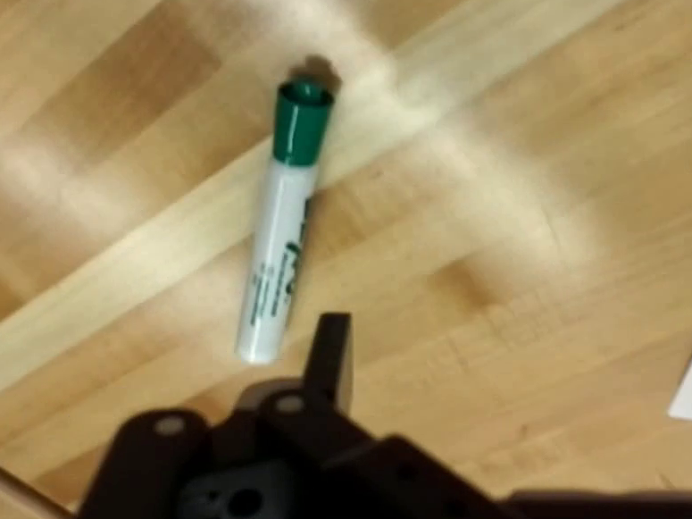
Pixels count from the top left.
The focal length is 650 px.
**Question:** Say the depth of point (640,475).
**Answer:** 299 mm.

**Question:** What is the distance between the camera and point (159,95)?
**Answer:** 222 mm.

**Question:** In this image, which is closer: point (230,269) or point (399,439)?
**Answer:** Point (399,439).

**Question:** Need the closer of point (476,439) and point (259,246) to the camera.
**Answer:** Point (259,246).

**Question:** What distance is point (187,514) from the camera at?
**Answer:** 101 mm.

**Question:** Find the distance between point (259,246) and point (399,439).
**Answer:** 146 mm.

